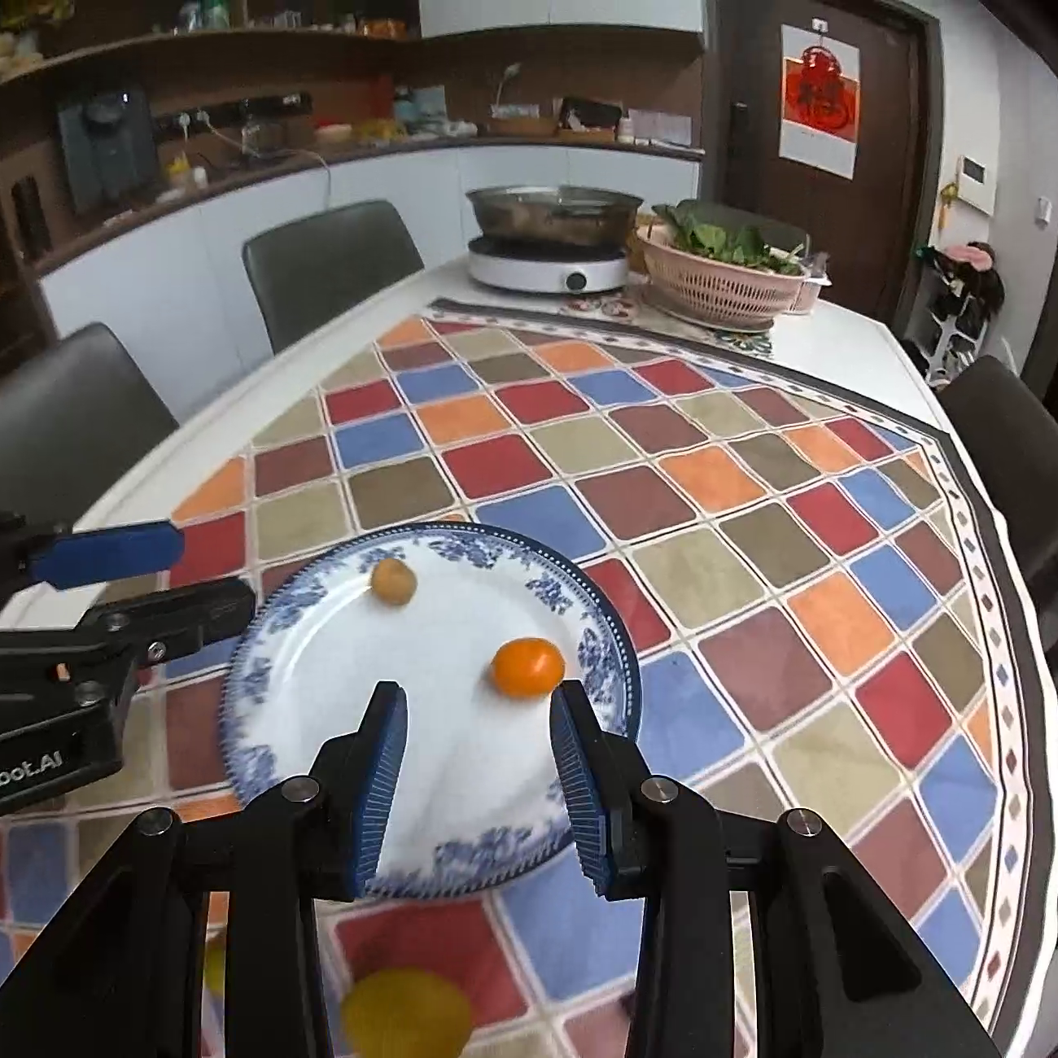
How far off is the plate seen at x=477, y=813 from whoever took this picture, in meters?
About 0.205 m.
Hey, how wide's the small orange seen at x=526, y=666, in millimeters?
My estimate is 34 mm.
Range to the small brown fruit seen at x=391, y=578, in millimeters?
The depth is 281 mm.
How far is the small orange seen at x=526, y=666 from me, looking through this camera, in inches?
Maybe 9.0 in.
